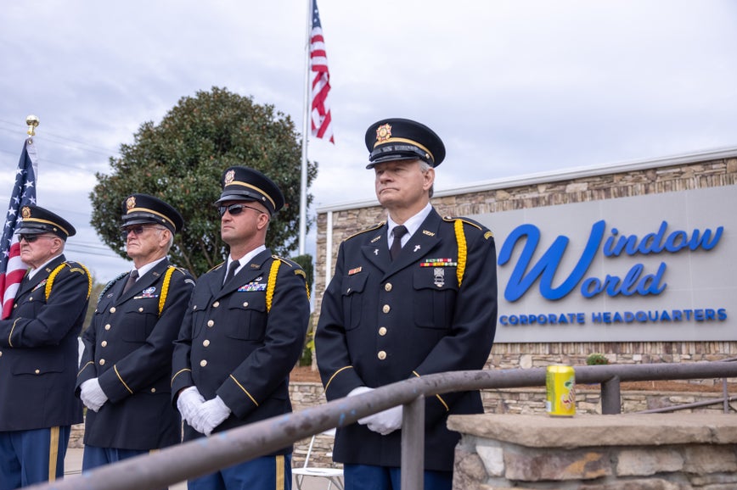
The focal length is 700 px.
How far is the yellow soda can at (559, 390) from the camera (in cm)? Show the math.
Opposite edges: (560, 364), (560, 417)
Real span ~ 17.0 cm
Span in the image = 417 - 364 = 53 px
Depth = focal length * real span / span in the image = 700 * 17.0 / 53 = 224.5 cm
